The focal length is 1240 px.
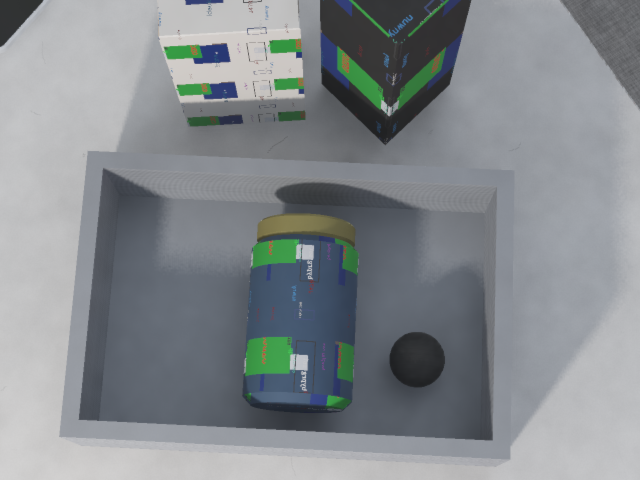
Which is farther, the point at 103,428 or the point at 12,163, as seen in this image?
the point at 12,163

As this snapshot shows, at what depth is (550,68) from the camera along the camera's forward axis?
3.174 feet

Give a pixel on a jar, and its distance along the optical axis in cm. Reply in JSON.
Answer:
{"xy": [301, 315], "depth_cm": 84.2}

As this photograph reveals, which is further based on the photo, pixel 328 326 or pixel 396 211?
pixel 396 211

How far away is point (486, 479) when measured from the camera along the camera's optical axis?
0.89 m

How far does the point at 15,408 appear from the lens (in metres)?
0.91

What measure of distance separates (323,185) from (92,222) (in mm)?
164

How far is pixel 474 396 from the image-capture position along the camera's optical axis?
904 millimetres

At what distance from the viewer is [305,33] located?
976mm

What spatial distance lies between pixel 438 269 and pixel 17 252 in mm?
316

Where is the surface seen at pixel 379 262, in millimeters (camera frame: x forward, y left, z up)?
(928, -44, -17)

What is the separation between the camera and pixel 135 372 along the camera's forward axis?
2.986 ft

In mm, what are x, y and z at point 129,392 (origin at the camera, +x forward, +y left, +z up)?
(907, 139, -111)

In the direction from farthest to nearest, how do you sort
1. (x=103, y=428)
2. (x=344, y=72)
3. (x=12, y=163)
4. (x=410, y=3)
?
(x=12, y=163)
(x=344, y=72)
(x=103, y=428)
(x=410, y=3)

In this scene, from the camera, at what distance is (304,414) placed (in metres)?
0.90

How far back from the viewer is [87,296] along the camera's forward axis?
851mm

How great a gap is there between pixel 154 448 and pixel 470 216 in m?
0.29

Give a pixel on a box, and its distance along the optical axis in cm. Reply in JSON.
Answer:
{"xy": [234, 59], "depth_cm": 83.2}

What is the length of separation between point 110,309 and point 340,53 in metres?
0.25
